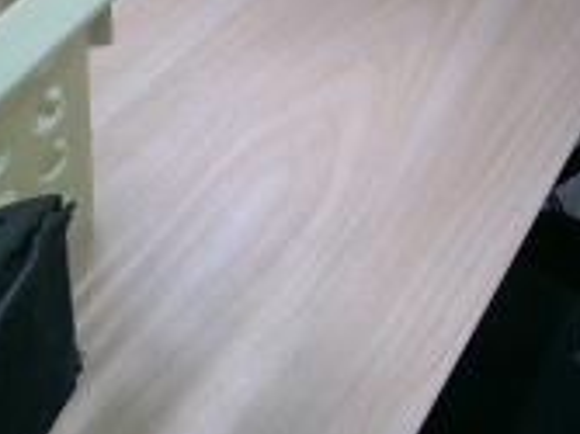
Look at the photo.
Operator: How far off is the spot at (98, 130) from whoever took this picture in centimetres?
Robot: 20
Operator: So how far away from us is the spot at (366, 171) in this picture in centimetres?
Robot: 21
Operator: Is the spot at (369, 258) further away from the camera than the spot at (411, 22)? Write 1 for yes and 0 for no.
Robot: 0
